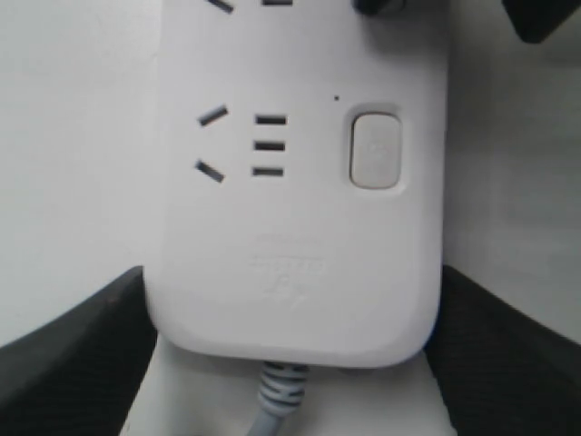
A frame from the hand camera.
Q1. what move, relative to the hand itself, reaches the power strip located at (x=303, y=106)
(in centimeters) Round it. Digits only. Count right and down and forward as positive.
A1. [0, -5, 1]

